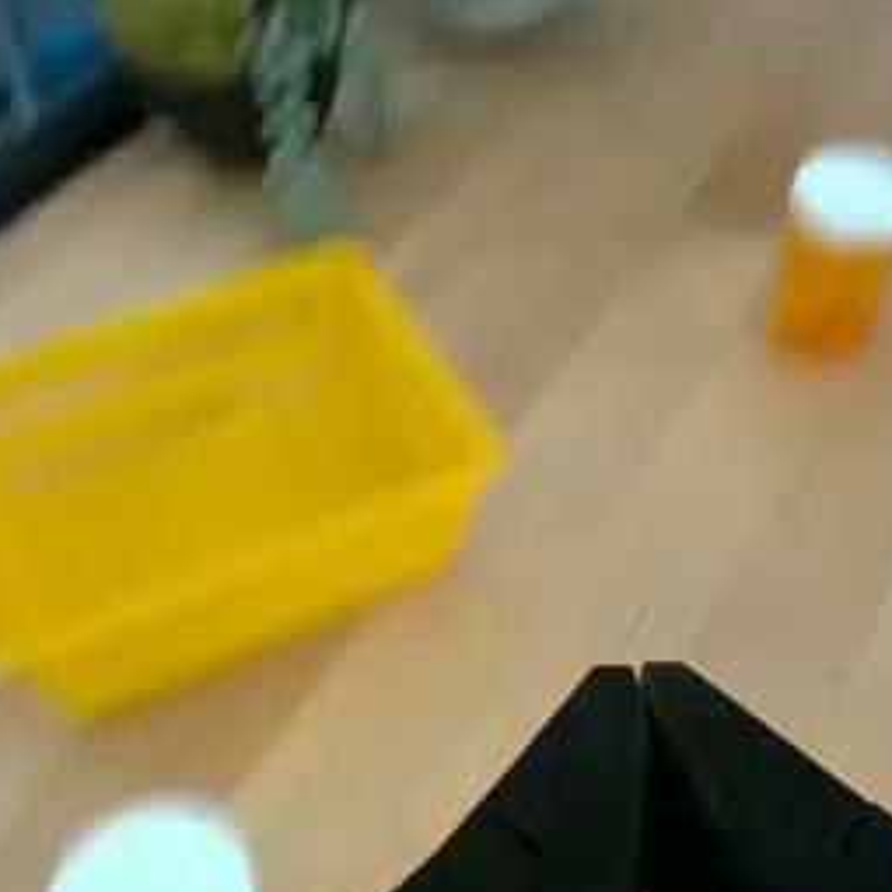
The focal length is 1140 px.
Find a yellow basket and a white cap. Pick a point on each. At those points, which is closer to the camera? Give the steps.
Yellow basket: pixel (211, 470), depth ≈ 39.0 cm
White cap: pixel (155, 872), depth ≈ 23.9 cm
Compare the depths: 23.9 < 39.0
Answer: white cap
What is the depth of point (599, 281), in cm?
46.0
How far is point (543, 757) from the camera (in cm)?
8.4
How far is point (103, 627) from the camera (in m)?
0.29
